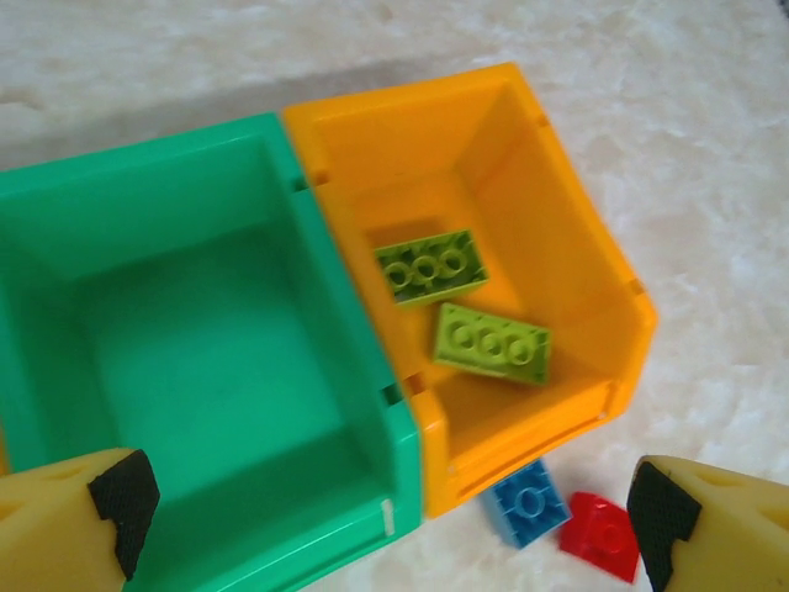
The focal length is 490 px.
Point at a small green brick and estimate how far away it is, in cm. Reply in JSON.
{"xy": [475, 342], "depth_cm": 25.6}
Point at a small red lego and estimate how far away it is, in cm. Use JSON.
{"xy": [598, 535], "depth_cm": 23.7}
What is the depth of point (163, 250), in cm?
24.3
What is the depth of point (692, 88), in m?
0.374
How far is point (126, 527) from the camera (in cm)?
8.6
